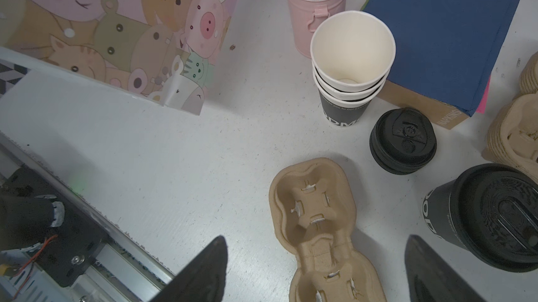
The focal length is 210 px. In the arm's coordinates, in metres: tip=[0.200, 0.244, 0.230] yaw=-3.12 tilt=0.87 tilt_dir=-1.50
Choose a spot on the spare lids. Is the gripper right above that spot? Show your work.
Spare lids: pixel (402, 141)
Spot straight below the gripper: (313, 232)
Offset right in the image ≈ 0.120 m
Offset up in the image ≈ 0.105 m
Image right, in the arm's axes = (cos(yaw), sin(yaw)) = (cos(-3.12), sin(-3.12)) = (-1.000, -0.022)
Image up, in the arm's axes = (-sin(yaw), cos(yaw)) = (0.022, -1.000)
Move = offset right × image right + offset up × image up = 0.120 × (-1.000, -0.022) + 0.105 × (0.022, -1.000) = (-0.118, -0.108) m
New position = tip + move = (0.200, 0.244) + (-0.118, -0.108) = (0.082, 0.136) m
Distance to move = √((-0.118)² + (-0.108)²) = 0.160 m
Lined up (within 0.02 m)? 0.160 ≥ 0.02, so no
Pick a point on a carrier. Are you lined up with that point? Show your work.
Carrier: pixel (314, 219)
Spot straight below the gripper: (313, 232)
Offset right in the image ≈ 0.001 m
Offset up in the image ≈ 0.014 m
Image right, in the arm's axes = (cos(yaw), sin(yaw)) = (cos(-3.12), sin(-3.12)) = (-1.000, -0.022)
Image up, in the arm's axes = (-sin(yaw), cos(yaw)) = (0.022, -1.000)
Move = offset right × image right + offset up × image up = 0.001 × (-1.000, -0.022) + 0.014 × (0.022, -1.000) = (-0.001, -0.014) m
New position = tip + move = (0.200, 0.244) + (-0.001, -0.014) = (0.199, 0.230) m
Distance to move = √((-0.001)² + (-0.014)²) = 0.014 m
Lined up (within 0.02 m)? 0.014 < 0.02, so yes
